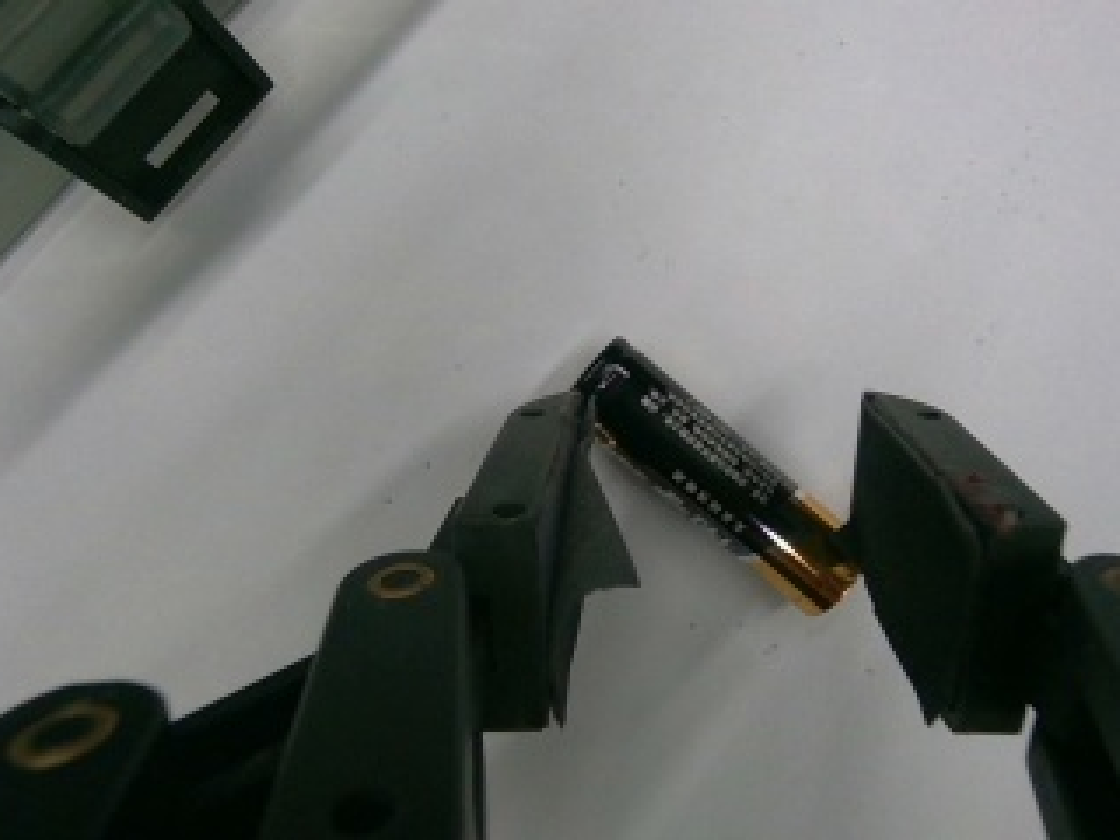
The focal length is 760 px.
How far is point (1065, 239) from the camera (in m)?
0.13
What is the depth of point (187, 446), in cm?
11.0
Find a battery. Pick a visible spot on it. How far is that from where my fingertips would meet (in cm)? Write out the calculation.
Where the fingertips would meet: at (713, 471), depth: about 11.4 cm
Battery: at (659, 428), depth: about 10.7 cm
Ahead = object depth - fingertip depth = 10.7 - 11.4 = -0.7 cm
Right of the fingertips: about -0.8 cm
Down from the fingertips: about -0.6 cm
Distance = sqrt(ahead^2 + right^2 + down^2) = sqrt((-0.7)^2 + (-0.8)^2 + (-0.6)^2) = 1.2 cm
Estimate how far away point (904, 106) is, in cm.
12.8
